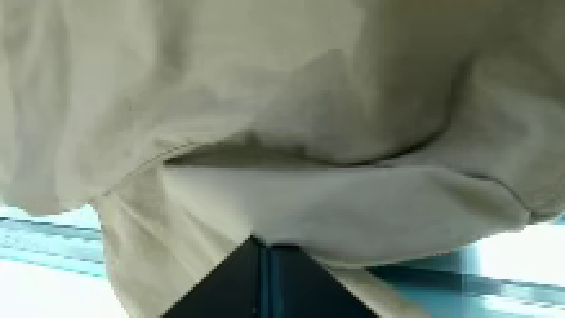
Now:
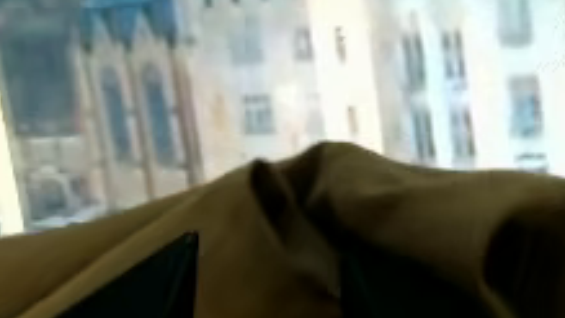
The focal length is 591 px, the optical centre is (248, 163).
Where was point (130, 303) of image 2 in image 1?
on the gripper
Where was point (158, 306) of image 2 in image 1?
on the gripper
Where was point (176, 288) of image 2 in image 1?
on the gripper
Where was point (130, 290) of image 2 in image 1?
on the gripper
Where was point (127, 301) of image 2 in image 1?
on the gripper
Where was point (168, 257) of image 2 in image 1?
on the gripper
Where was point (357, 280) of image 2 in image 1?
on the gripper
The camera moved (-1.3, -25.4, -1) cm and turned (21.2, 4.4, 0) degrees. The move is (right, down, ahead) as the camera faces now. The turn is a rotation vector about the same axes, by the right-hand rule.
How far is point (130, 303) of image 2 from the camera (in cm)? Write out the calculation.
In image 1: it moves with the camera, so can't triangulate
Depth by eye ≈ 11.8 cm
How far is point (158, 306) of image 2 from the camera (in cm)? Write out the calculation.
In image 1: it moves with the camera, so can't triangulate
Depth by eye ≈ 12.2 cm
